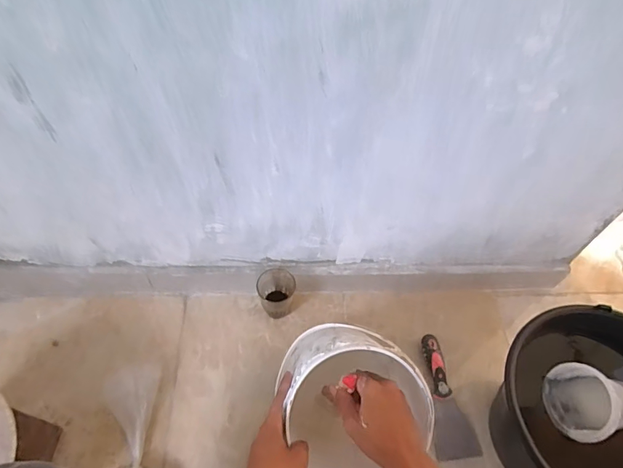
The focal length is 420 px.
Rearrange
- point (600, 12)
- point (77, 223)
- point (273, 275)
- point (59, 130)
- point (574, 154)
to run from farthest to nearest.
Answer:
point (273, 275)
point (77, 223)
point (574, 154)
point (59, 130)
point (600, 12)

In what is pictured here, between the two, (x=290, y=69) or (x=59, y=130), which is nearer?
(x=290, y=69)

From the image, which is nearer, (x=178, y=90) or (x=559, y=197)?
(x=178, y=90)

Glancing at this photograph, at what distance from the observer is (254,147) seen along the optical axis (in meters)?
0.533

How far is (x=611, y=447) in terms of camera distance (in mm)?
590

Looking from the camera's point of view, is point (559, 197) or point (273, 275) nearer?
point (559, 197)

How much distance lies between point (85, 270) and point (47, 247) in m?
0.074

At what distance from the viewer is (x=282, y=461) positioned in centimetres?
43.1

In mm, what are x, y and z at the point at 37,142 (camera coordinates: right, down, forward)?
(-329, -110, 508)

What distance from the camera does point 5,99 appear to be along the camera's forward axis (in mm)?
455

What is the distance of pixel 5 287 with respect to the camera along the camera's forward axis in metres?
0.759

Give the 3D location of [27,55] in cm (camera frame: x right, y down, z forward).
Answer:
(-27.9, -17.6, 41.6)

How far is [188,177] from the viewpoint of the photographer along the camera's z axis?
56.9 centimetres

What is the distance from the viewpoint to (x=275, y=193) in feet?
1.966

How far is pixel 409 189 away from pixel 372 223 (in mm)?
88

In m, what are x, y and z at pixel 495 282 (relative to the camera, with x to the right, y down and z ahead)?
(0.367, 0.098, 0.847)

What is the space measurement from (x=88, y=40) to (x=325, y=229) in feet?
1.309

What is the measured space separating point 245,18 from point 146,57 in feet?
0.368

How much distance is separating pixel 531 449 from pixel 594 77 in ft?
1.414

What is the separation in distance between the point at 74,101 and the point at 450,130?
0.433m

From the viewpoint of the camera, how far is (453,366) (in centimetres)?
74.3

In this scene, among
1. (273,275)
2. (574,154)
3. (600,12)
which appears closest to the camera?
(600,12)

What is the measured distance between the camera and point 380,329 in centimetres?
78.2
